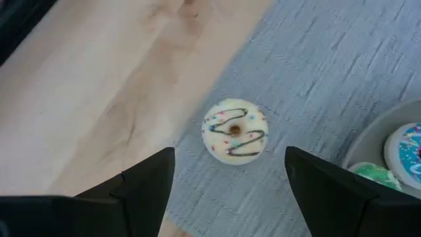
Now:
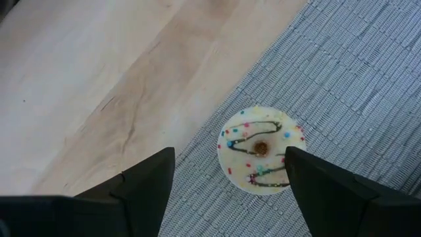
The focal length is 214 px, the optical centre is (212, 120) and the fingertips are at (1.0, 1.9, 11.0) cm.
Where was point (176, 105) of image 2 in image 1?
[166, 105]
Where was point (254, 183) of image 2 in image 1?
[231, 154]
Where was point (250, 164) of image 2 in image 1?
[227, 141]
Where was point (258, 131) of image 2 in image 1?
[231, 116]
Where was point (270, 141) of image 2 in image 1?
[241, 124]
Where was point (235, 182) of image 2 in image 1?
[217, 156]
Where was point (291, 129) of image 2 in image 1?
[255, 112]
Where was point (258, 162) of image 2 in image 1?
[233, 139]
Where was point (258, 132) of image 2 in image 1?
[231, 117]
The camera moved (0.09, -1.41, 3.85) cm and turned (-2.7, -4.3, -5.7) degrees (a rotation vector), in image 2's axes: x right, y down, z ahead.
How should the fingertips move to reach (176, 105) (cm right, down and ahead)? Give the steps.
Match in image 1: (166, 105)
Lens distortion: small, but there's too little parallax to triangulate reliably
Depth ≈ 13.7 cm
Right of the camera = (x − centre x) × depth ÷ focal length = (176 − 212) × 13.7 ÷ 214 = -2.3 cm
Down from the camera = (y − centre y) × depth ÷ focal length = (105 − 120) × 13.7 ÷ 214 = -1.0 cm
Offset = (right, down, depth) − fingertips = (-2.3, -1.0, 13.7) − (1.0, 1.9, 11.0) = (-3.3, -2.9, 2.7) cm
Between the fingers? no
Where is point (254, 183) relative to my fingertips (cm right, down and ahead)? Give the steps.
Match in image 1: (231, 154)
Lens distortion: small
Without the rotation = (231, 154) rotated by (2.7, 4.3, 5.7) degrees = (244, 147)
Parallax in y = 147 − 183 = -36 px
Pixels from centre = 147 − 120 = 27 px
Depth = (focal length × move down − pixels from centre × move ahead) ÷ parallax = (214 × (-1.41) − 27 × 3.85) ÷ (-36) = (-301.74 − 103.95) ÷ (-36) = -405.69 ÷ (-36) = 11.3 cm
Right of the camera = (x − centre x) × depth ÷ focal length = (254 − 212) × 11.3 ÷ 214 = 2.2 cm
Down from the camera = (y − centre y) × depth ÷ focal length = (183 − 120) × 11.3 ÷ 214 = 3.3 cm
Offset = (right, down, depth) − fingertips = (2.2, 3.3, 11.3) − (1.0, 1.9, 11.0) = (1.2, 1.4, 0.3) cm
Between the fingers? maybe
